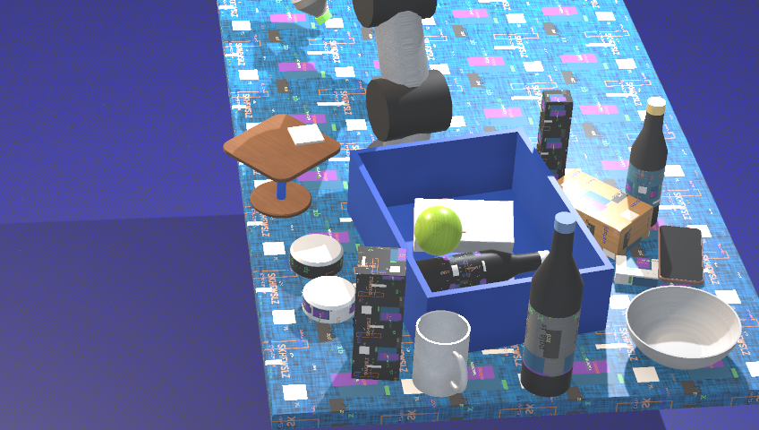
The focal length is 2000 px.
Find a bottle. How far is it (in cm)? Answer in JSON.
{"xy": [553, 315], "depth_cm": 287.9}
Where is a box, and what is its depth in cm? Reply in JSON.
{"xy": [379, 313], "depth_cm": 290.7}
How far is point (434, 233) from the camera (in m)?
3.076
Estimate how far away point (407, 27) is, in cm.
329.7
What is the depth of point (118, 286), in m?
4.174
